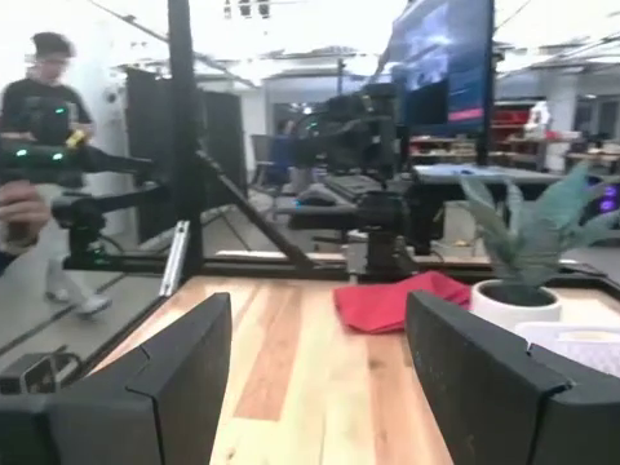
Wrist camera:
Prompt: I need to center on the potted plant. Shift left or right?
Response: right

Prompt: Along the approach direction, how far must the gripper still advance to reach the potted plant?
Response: 326 mm

